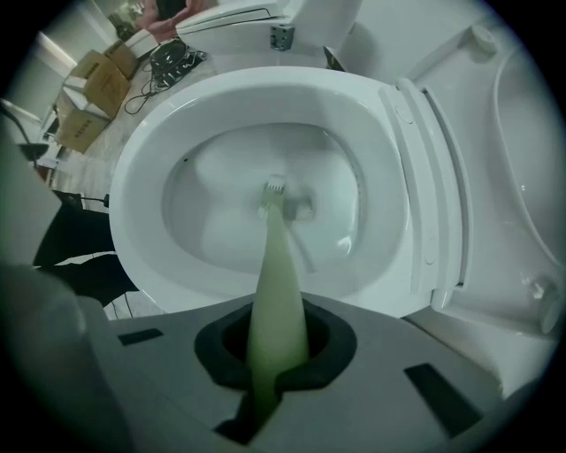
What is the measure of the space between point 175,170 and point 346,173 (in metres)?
0.34

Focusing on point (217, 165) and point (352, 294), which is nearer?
point (352, 294)

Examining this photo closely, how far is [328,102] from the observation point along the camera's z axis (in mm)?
144

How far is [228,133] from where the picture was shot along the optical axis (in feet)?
0.69

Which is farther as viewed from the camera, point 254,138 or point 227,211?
point 227,211

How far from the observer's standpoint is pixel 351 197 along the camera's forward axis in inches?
10.16

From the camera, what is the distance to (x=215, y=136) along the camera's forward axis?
204 millimetres

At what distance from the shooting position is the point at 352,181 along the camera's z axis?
0.25 metres

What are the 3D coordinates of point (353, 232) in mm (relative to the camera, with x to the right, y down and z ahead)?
(141, 18, 249)

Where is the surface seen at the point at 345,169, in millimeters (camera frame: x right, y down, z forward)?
(130, -112, 251)

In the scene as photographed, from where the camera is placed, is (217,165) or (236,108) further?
(217,165)

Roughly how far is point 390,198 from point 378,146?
77 millimetres

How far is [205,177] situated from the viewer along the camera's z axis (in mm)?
250

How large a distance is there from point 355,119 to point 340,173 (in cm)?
11.7

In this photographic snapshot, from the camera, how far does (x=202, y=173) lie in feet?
0.80

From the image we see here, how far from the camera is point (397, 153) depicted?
0.423 feet

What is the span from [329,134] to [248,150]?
16.2 cm
